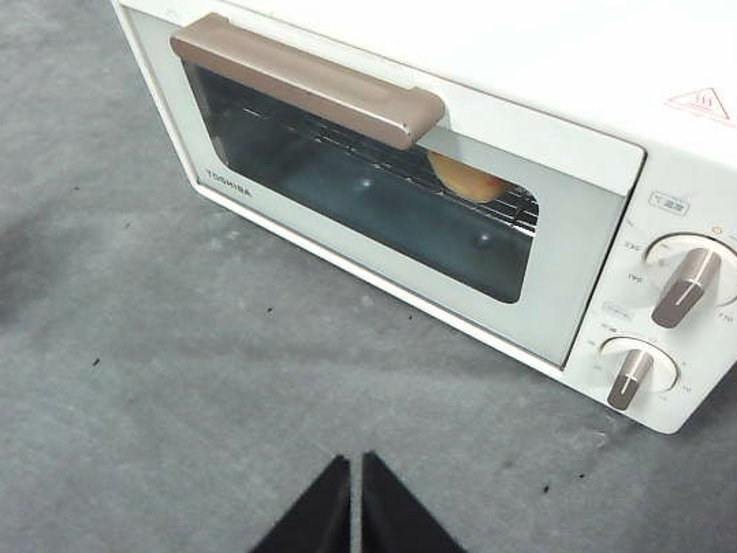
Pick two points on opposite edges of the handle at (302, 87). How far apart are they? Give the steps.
Physical span ~ 2.4 cm
Endpoints: (296, 105), (314, 56)
Span in the image = sqrt((314 - 296)**2 + (105 - 56)**2) = 52 px
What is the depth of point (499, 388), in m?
0.391
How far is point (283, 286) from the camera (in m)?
0.450
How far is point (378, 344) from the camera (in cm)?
41.6
